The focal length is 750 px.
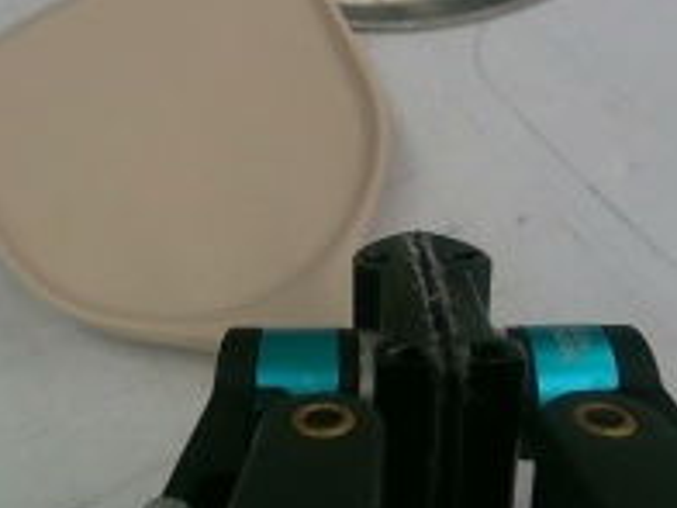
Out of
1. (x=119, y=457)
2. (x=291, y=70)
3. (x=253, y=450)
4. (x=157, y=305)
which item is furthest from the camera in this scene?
(x=291, y=70)

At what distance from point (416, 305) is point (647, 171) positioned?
112 mm

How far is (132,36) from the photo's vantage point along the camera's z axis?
0.19m

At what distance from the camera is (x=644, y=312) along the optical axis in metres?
0.15

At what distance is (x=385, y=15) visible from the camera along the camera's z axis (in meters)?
0.21

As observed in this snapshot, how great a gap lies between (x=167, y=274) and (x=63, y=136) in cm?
4.3

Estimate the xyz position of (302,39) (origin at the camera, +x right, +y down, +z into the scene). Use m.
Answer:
(-0.009, -0.053, 0.189)

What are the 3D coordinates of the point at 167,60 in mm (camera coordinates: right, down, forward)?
(-42, -48, 187)

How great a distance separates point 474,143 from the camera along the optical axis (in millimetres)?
184

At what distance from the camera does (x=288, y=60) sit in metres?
0.19

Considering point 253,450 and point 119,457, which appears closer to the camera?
point 253,450

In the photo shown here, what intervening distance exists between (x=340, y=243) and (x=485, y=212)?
0.03 metres

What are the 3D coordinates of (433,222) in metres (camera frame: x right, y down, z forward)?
(0.022, -0.007, 0.171)

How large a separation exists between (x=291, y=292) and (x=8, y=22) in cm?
15.1

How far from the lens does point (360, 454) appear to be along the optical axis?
63 millimetres

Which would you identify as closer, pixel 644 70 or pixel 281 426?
pixel 281 426

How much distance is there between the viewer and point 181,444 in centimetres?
14.5

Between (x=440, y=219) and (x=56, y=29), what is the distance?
0.347ft

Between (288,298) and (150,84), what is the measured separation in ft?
0.22

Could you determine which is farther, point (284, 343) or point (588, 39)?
point (588, 39)

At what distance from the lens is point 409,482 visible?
75 mm

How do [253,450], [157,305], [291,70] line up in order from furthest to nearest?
[291,70]
[157,305]
[253,450]

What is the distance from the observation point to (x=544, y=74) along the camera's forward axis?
0.645 ft
